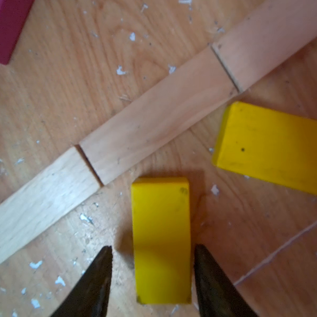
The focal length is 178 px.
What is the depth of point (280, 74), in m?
0.090
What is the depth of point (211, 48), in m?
0.081
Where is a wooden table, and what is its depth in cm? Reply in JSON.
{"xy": [316, 260], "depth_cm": 9.4}
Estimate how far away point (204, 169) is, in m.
0.097
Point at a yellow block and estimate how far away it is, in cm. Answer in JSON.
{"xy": [161, 233], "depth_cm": 8.6}
